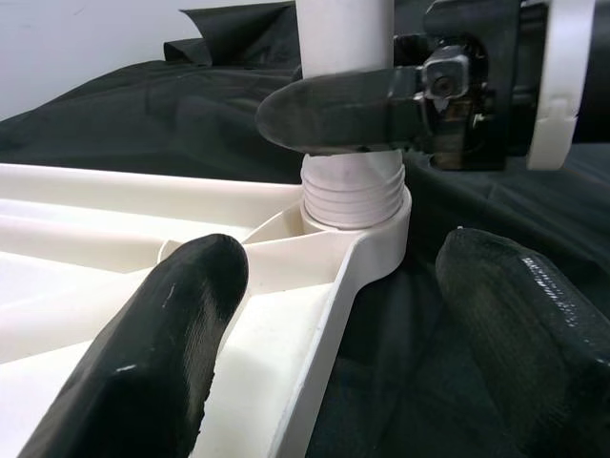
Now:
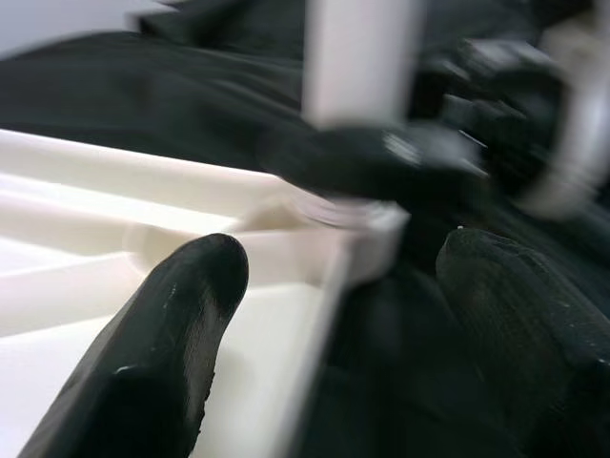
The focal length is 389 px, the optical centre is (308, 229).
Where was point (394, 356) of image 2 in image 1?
[405, 351]
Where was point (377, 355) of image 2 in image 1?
[389, 351]
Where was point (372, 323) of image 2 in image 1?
[384, 320]
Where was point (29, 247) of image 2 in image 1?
[72, 269]
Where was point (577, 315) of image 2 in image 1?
on the gripper
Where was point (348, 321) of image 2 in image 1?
[361, 319]
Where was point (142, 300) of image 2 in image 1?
on the gripper
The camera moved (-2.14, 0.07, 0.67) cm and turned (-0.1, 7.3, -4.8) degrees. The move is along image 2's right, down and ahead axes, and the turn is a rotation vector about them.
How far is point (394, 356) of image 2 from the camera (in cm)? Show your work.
Match in image 1: (405, 351)
Lens distortion: small
Without the rotation = (405, 351) rotated by (0.1, -7.3, 4.8) degrees = (344, 353)
Shift in x = 344 − 394 = -50 px
Pixels from centre = 344 − 308 = 36 px
Depth = (focal length × move right − pixels from centre × move ahead) / shift = (389 × (-2.14) − 36 × 0.67) / (-50) = (-832.46 − 24.12) / (-50) = -856.58 / (-50) = 17.1 cm
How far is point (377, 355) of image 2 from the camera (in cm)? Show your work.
Match in image 1: (389, 351)
Lens distortion: small
Without the rotation = (389, 351) rotated by (0.1, -7.3, 4.8) degrees = (328, 352)
Shift in x = 328 − 377 = -49 px
Pixels from centre = 328 − 308 = 20 px
Depth = (focal length × move right − pixels from centre × move ahead) / shift = (389 × (-2.14) − 20 × 0.67) / (-49) = (-832.46 − 13.4) / (-49) = -845.86 / (-49) = 17.3 cm
